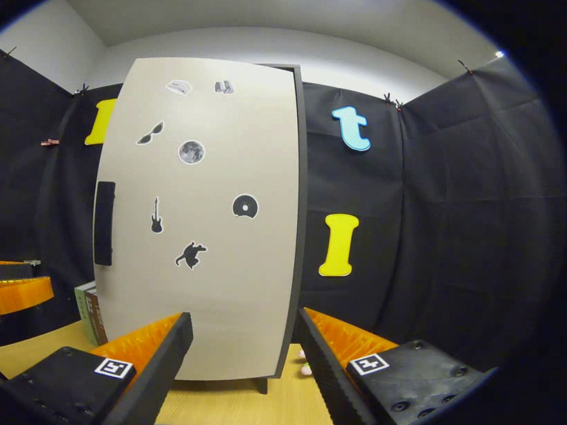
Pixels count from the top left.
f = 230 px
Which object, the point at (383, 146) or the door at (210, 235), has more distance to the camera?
the point at (383, 146)
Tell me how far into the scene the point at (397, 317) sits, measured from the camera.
30.4in
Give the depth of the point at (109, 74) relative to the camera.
30.8in
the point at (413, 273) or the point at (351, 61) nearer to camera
the point at (413, 273)
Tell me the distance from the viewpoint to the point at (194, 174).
10.8in
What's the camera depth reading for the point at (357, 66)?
38.5in
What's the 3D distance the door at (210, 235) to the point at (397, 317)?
35.8in
